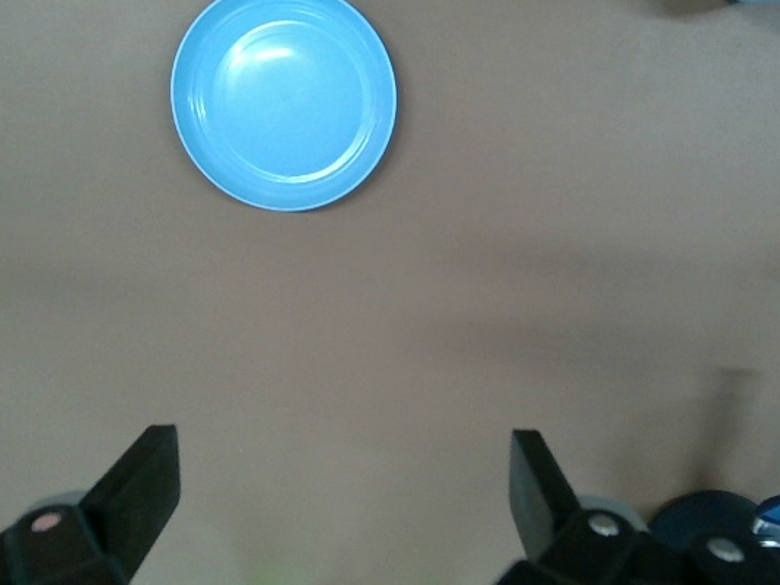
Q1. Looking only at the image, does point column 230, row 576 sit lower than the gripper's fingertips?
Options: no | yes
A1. yes

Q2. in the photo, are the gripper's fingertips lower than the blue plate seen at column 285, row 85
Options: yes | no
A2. yes

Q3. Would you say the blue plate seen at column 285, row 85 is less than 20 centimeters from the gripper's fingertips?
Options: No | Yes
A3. No

